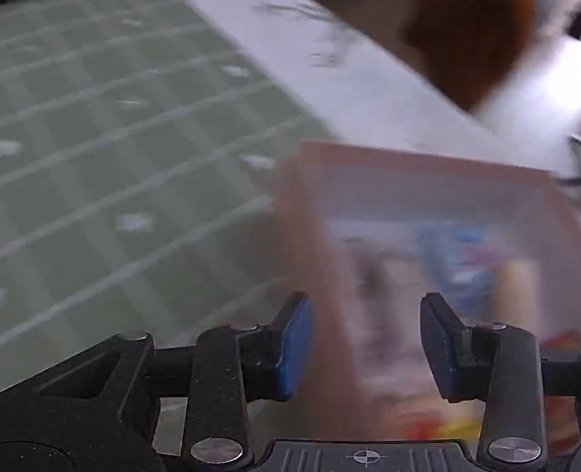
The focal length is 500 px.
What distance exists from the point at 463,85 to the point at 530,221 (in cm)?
58.2

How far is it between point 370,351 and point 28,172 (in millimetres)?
227

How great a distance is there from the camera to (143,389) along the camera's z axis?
3.46 inches

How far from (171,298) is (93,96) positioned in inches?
6.66

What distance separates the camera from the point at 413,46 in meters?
0.868

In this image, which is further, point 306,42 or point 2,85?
point 306,42

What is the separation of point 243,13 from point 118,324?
339mm

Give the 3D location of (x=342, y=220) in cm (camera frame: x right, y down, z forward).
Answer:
(3.4, -1.0, 33.2)

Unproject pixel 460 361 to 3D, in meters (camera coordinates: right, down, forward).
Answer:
(0.034, 0.026, 0.098)

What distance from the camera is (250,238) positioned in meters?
0.305

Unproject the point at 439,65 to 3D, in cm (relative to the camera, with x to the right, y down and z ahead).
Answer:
(26.6, -30.8, 84.9)

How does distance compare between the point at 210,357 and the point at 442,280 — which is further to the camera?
the point at 442,280

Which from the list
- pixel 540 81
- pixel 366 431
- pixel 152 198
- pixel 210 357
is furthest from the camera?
pixel 540 81

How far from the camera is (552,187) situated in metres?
0.328

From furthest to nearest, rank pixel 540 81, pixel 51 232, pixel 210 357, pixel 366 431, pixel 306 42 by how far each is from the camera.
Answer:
pixel 540 81, pixel 306 42, pixel 51 232, pixel 366 431, pixel 210 357

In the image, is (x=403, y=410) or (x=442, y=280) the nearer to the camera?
(x=403, y=410)

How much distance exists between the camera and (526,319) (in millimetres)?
285

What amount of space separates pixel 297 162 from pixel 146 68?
0.182 meters

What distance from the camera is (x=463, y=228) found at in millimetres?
337

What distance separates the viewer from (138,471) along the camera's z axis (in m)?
0.060

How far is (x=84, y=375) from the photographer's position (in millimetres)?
86

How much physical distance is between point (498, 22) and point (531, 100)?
171.0cm

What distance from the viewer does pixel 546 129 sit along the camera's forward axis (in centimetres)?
213.8
